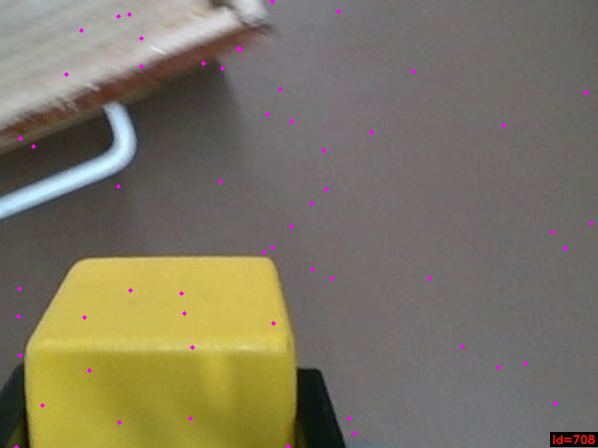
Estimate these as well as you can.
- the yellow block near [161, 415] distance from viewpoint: 14.5 cm
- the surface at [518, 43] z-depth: 51.6 cm
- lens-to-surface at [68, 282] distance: 16.7 cm
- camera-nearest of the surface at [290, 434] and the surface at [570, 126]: The surface at [290, 434]
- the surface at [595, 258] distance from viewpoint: 54.9 cm
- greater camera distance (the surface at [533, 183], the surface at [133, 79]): The surface at [533, 183]
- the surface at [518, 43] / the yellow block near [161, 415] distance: 44.5 cm
